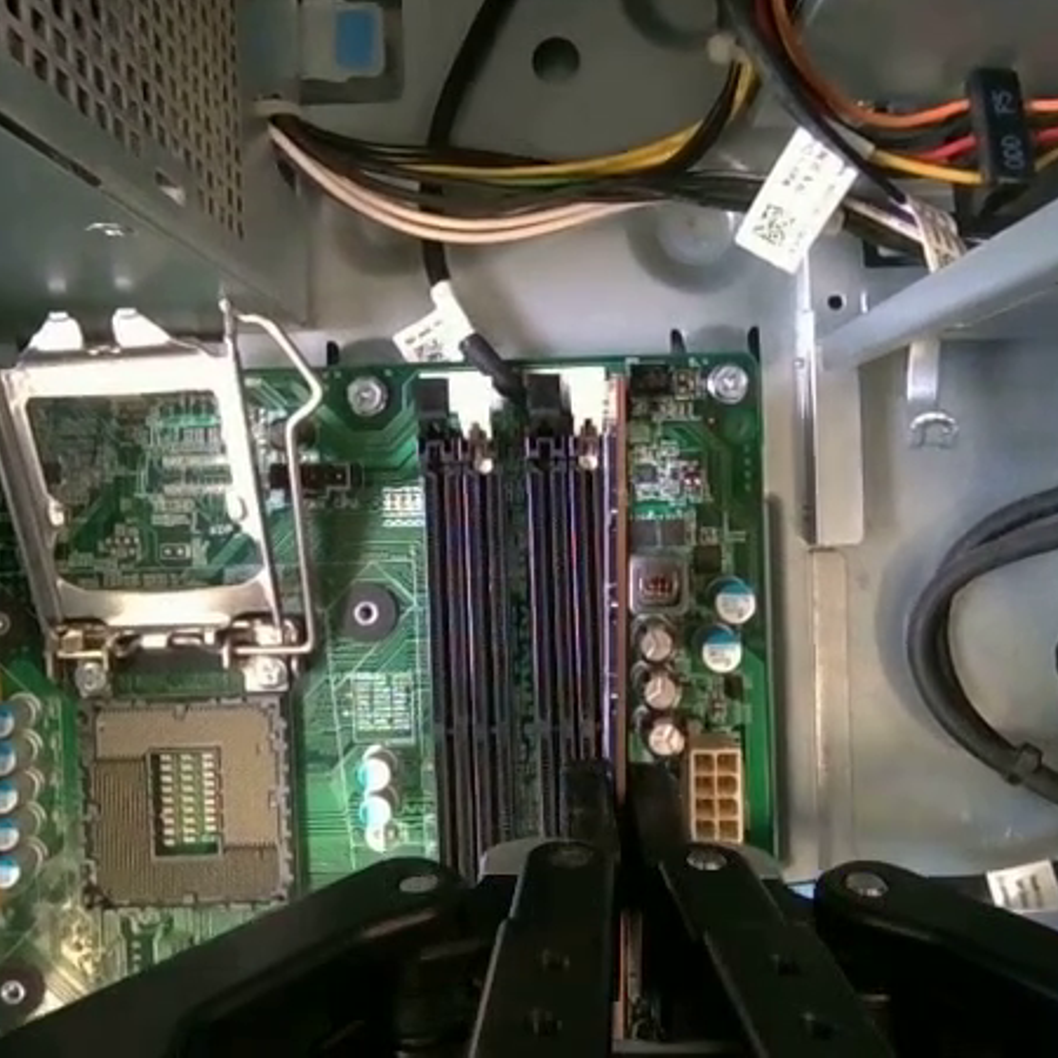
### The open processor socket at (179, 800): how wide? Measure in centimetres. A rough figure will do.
4

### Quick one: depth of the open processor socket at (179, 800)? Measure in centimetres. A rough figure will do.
19

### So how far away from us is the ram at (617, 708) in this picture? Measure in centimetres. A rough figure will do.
18

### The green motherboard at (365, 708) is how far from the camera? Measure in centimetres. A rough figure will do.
19

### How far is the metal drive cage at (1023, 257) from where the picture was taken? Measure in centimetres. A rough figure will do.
11

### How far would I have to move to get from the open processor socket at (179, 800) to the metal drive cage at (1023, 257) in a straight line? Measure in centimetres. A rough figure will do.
18

